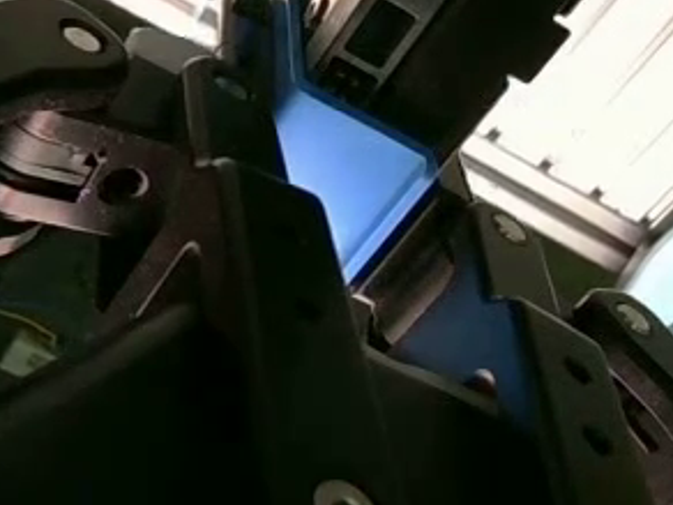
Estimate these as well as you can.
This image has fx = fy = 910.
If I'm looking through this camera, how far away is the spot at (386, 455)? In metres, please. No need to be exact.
0.08
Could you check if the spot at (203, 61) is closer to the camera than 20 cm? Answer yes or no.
yes
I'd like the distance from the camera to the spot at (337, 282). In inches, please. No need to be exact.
4
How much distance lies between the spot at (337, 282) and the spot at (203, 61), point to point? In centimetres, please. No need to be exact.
4
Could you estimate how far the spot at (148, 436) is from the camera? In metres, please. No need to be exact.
0.07
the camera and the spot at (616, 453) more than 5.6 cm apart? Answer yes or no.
yes
